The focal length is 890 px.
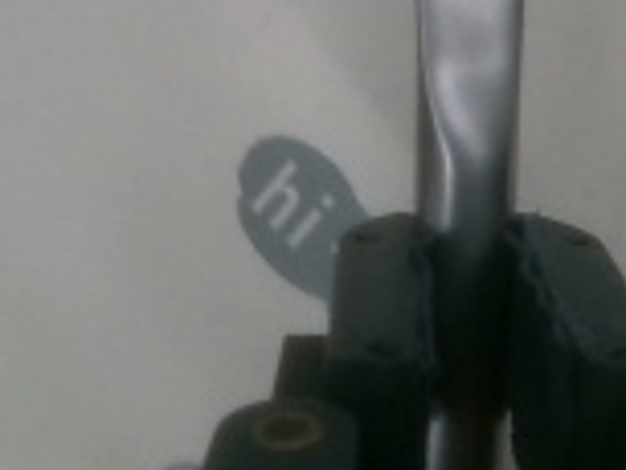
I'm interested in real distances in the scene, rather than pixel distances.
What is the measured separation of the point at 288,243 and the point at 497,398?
57 millimetres

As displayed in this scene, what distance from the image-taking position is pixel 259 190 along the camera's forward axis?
14.7cm

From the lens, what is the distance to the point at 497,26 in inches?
3.45

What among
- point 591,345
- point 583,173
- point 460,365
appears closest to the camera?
point 591,345

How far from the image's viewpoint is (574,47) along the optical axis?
13.1 centimetres

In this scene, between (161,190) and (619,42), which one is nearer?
(619,42)

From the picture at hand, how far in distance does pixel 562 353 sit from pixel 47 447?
0.350 ft

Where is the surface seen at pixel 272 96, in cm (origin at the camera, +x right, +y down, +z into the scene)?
(-0.6, -2.3, 14.8)

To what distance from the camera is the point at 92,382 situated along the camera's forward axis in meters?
0.15

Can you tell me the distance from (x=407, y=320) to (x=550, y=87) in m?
0.07

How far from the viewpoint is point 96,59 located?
0.531 ft

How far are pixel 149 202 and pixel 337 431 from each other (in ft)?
0.30

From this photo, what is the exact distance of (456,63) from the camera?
0.290ft

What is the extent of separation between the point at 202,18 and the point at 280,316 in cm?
5.4

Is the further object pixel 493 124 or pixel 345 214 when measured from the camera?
pixel 345 214

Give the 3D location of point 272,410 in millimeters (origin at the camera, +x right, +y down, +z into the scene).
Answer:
(-3, 14, 73)

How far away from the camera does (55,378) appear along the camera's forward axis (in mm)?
156

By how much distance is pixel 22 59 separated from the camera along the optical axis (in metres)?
0.17

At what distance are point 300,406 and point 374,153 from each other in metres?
0.07

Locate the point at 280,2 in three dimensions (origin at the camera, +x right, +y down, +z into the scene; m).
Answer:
(-0.005, -0.039, 0.150)

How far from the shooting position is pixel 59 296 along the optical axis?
0.518 ft

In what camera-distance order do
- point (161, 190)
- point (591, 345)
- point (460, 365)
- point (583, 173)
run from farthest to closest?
1. point (161, 190)
2. point (583, 173)
3. point (460, 365)
4. point (591, 345)
